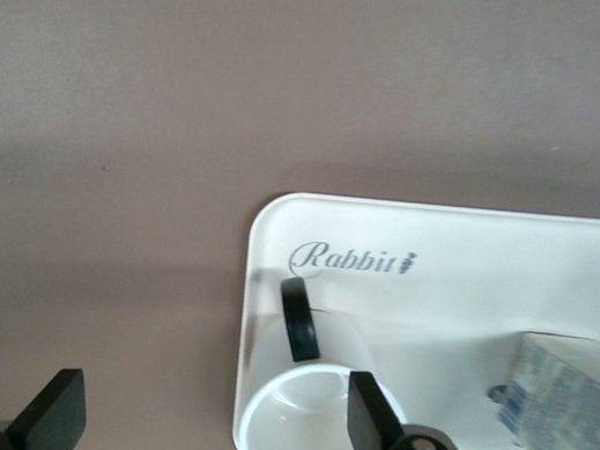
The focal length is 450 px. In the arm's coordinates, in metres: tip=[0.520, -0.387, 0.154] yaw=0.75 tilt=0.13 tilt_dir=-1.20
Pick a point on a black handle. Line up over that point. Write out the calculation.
Black handle: pixel (302, 321)
Going straight down, the gripper lands at: (240, 266)
Offset right in the picture ≈ 0.039 m
Offset up in the picture ≈ -0.011 m
Picture right, in the arm's axes = (cos(yaw), sin(yaw)) = (cos(0.75), sin(0.75)) = (0.732, 0.682)
Picture up, in the arm's axes = (-sin(yaw), cos(yaw)) = (-0.682, 0.732)
Move = offset right × picture right + offset up × picture up = 0.039 × (0.732, 0.682) + (-0.011) × (-0.682, 0.732) = (0.036, 0.019) m
Target = tip + move = (0.520, -0.387) + (0.036, 0.019) = (0.556, -0.368) m
Distance to move = √(0.036² + 0.019²) = 0.041 m
Lined up already (within 0.02 m)? 0.041 ≥ 0.02, so no
